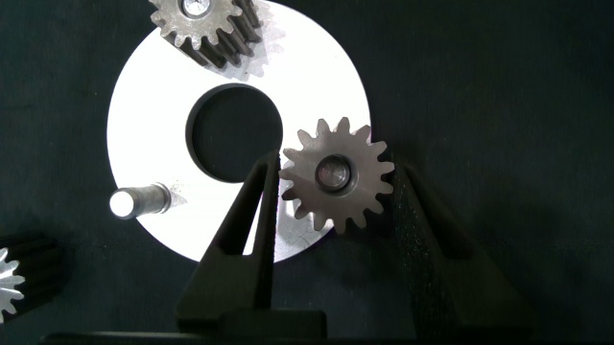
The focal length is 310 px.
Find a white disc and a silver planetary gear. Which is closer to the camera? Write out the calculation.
White disc: at (299, 68), depth ≈ 15.2 cm
Silver planetary gear: at (338, 171), depth ≈ 12.3 cm
Comparison: 12.3 < 15.2
Answer: silver planetary gear
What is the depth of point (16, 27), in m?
0.17
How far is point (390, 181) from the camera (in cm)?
12.5
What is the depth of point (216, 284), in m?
0.07
